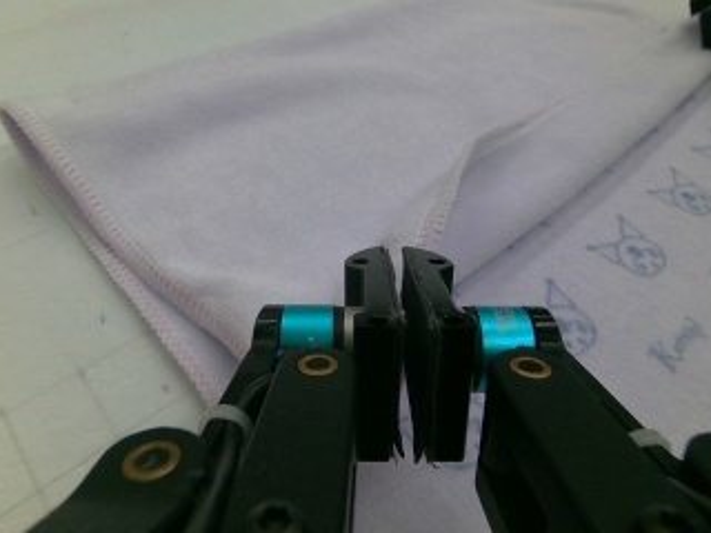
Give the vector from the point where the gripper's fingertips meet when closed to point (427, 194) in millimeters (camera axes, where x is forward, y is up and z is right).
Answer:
(72, 35, 20)

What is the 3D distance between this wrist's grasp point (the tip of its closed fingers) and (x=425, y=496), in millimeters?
54

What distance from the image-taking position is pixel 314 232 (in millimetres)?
172

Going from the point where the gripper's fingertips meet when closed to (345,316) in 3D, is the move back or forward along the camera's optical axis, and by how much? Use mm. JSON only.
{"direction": "back", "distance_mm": 28}

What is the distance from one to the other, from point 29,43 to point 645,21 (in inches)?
15.00

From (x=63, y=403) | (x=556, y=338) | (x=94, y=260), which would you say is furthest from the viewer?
(x=94, y=260)

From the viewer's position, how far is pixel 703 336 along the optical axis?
16.8 centimetres

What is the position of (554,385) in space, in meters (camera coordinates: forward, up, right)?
(0.068, -0.017, 0.028)

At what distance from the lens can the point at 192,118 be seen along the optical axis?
19.3 centimetres

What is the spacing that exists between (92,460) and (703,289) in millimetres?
211

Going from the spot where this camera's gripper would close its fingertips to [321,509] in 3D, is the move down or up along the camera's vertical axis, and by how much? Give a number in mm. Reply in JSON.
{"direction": "down", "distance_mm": 17}

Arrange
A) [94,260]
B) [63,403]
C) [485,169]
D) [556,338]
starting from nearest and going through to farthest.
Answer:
1. [556,338]
2. [63,403]
3. [94,260]
4. [485,169]

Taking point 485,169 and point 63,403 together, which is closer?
point 63,403

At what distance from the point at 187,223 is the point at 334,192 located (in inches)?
2.18

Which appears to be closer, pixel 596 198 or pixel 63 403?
pixel 63 403

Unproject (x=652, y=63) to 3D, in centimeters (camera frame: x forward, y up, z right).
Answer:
(28.2, 11.9, 17.3)

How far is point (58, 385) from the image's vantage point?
130 millimetres

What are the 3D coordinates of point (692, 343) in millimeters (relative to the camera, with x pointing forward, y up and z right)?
(166, -26, 115)

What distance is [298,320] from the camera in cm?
8.5

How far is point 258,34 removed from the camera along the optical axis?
0.27m

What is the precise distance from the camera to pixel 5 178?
0.578 ft

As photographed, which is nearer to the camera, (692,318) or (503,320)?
(503,320)

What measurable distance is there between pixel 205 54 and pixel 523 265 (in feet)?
0.62

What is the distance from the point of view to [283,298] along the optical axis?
140 mm

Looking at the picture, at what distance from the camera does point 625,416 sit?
0.222 feet

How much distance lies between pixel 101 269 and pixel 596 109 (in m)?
0.23

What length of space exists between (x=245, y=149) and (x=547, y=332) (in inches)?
5.76
